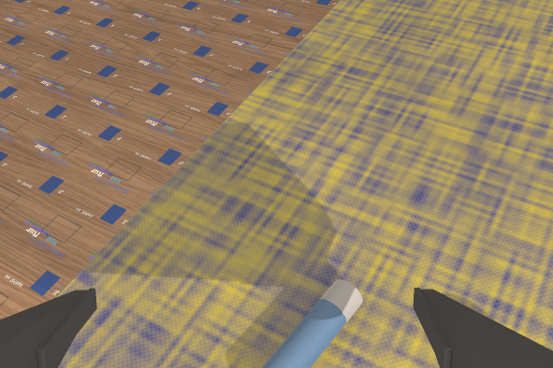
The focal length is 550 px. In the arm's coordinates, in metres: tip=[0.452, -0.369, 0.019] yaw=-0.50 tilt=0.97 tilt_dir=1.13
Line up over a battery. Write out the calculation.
Battery: at (304, 345)
Going straight down, the gripper lands at: (269, 353)
Offset right in the picture ≈ 0.011 m
Offset up in the picture ≈ -0.003 m
Picture right, in the arm's axes = (cos(yaw), sin(yaw)) = (cos(-0.50), sin(-0.50)) = (0.878, -0.479)
Picture up, in the arm's axes = (-sin(yaw), cos(yaw)) = (0.479, 0.878)
Move = offset right × picture right + offset up × picture up = 0.011 × (0.878, -0.479) + (-0.003) × (0.479, 0.878) = (0.008, -0.008) m
New position = tip + move = (0.452, -0.369) + (0.008, -0.008) = (0.460, -0.377) m
Length of the move = √(0.008² + (-0.008)²) = 0.011 m
Lined up before moving (within 0.02 m)? 0.011 < 0.02, so yes
